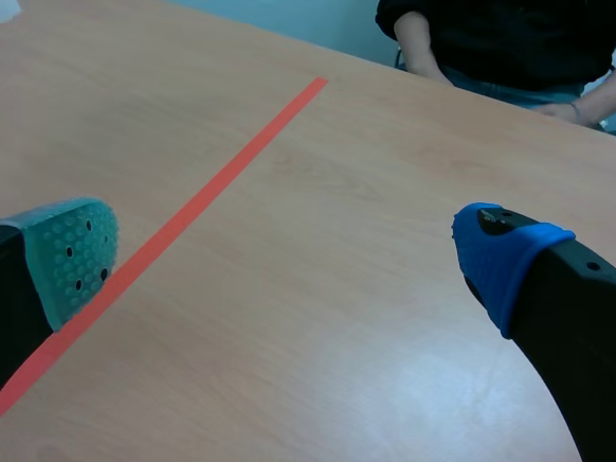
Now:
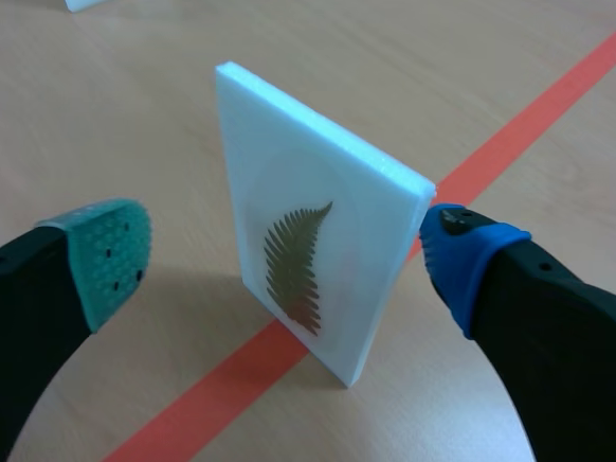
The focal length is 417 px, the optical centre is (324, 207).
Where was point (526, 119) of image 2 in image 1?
[263, 135]
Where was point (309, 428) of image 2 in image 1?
[163, 284]
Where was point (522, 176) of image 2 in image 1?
[259, 163]
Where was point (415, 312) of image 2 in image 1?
[207, 232]
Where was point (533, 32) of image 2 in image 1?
[270, 85]
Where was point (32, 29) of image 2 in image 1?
out of view
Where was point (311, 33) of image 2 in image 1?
[137, 110]
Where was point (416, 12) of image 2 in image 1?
[201, 85]
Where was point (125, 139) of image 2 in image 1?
[35, 192]
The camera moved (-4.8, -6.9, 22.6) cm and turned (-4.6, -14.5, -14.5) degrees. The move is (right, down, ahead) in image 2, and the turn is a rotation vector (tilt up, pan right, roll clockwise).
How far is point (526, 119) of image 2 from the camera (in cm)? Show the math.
Same point in image 1: (263, 135)
Lens distortion: small
With the camera's turn undone = (263, 135) rotated by (4.6, 14.5, 14.5) degrees = (393, 100)
Disparity in x = 393 − 526 = -133 px
Pixels from centre = 393 − 324 = 69 px
Depth = (focal length × move right − pixels from centre × move ahead) ÷ disparity = (417 × (-4.8) − 69 × 22.6) ÷ (-133) = (-2001.6 − 1559.4) ÷ (-133) = -3561 ÷ (-133) = 26.8 cm
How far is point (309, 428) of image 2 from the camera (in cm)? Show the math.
Same point in image 1: (163, 284)
Lens distortion: small
With the camera's turn undone = (163, 284) rotated by (4.6, 14.5, 14.5) degrees = (267, 219)
Disparity in y = 219 − 428 = -209 px
Pixels from centre = 219 − 207 = 12 px
Depth = (focal length × move down − pixels from centre × move ahead) ÷ disparity = (417 × (-6.9) − 12 × 22.6) ÷ (-209) = (-2877.3 − 271.2) ÷ (-209) = -3148.5 ÷ (-209) = 15.1 cm
